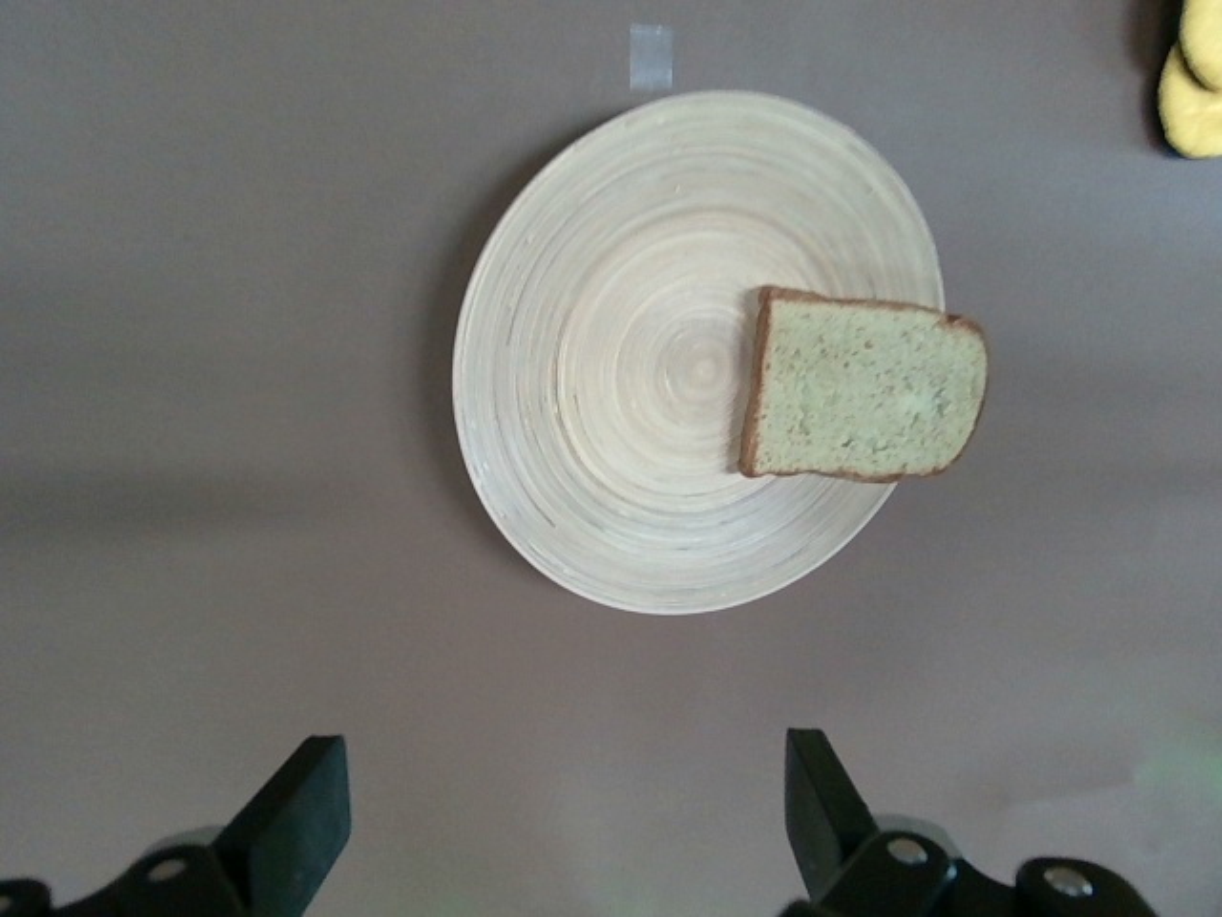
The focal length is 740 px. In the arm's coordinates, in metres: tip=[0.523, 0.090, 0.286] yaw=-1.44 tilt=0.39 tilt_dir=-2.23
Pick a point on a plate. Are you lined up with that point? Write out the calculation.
Plate: at (604, 342)
Spot straight below the gripper: (464, 428)
Error right in the picture ≈ 0.086 m
Error up in the picture ≈ 0.032 m
Picture right, in the arm's axes = (cos(yaw), sin(yaw)) = (cos(-1.44), sin(-1.44)) = (0.130, -0.991)
Picture up, in the arm's axes = (-sin(yaw), cos(yaw)) = (0.991, 0.130)
Move = error right × picture right + error up × picture up = 0.086 × (0.130, -0.991) + 0.032 × (0.991, 0.130) = (0.043, -0.081) m
New position = tip + move = (0.523, 0.090) + (0.043, -0.081) = (0.566, 0.009) m
Distance to move = √(0.043² + (-0.081)²) = 0.092 m
Lined up (within 0.02 m)? 0.092 ≥ 0.02, so no
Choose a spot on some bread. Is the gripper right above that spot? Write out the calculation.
Bread: at (867, 390)
Spot straight below the gripper: (464, 428)
Error right in the picture ≈ 0.241 m
Error up in the picture ≈ -0.001 m
Picture right, in the arm's axes = (cos(yaw), sin(yaw)) = (cos(-1.44), sin(-1.44)) = (0.130, -0.991)
Picture up, in the arm's axes = (-sin(yaw), cos(yaw)) = (0.991, 0.130)
Move = error right × picture right + error up × picture up = 0.241 × (0.130, -0.991) + (-0.001) × (0.991, 0.130) = (0.030, -0.239) m
New position = tip + move = (0.523, 0.090) + (0.030, -0.239) = (0.553, -0.149) m
Distance to move = √(0.030² + (-0.239)²) = 0.241 m
Lined up (within 0.02 m)? 0.241 ≥ 0.02, so no
